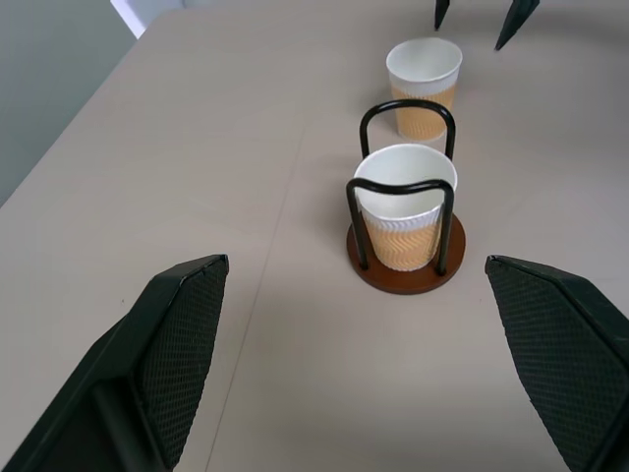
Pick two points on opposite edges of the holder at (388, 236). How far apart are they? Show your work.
Real size ≈ 10.3 cm
Endpoints: (347, 236), (464, 236)
Size in the image = 464 − 347 = 117 px
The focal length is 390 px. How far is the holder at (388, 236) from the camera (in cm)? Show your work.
Depth = focal length × real size ÷ size in the image = 390 × 10.3 ÷ 117 = 34.3 cm
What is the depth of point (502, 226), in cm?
34.2
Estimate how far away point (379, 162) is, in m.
0.296
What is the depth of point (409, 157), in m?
0.294
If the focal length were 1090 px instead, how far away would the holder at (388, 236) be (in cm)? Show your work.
Depth = focal length × real size ÷ size in the image = 1090 × 10.3 ÷ 117 = 96.0 cm
